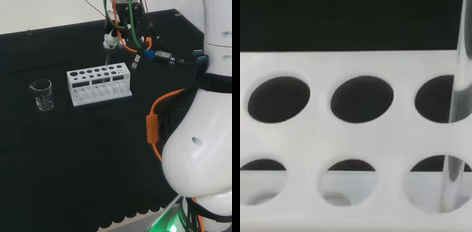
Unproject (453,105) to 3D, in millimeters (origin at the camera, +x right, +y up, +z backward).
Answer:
(31, 3, -223)

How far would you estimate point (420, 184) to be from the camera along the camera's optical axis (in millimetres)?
304

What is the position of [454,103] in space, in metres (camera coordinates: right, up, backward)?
(0.032, 0.004, -0.222)

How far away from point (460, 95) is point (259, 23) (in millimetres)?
188

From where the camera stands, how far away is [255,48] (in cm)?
37.2

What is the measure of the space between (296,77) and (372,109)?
3.77 inches

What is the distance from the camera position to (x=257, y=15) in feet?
1.266

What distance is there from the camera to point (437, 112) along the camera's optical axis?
0.242 m

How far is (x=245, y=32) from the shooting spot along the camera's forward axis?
1.246ft

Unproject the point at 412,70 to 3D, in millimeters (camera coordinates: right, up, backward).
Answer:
(19, 15, -234)

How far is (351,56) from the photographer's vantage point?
243 mm

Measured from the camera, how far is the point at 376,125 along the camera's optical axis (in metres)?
0.222

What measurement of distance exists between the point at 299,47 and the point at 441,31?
2.94 inches

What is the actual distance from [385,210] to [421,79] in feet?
0.166

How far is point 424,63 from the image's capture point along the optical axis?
23.5cm

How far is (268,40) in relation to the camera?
0.374 meters

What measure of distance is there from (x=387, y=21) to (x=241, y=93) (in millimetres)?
144
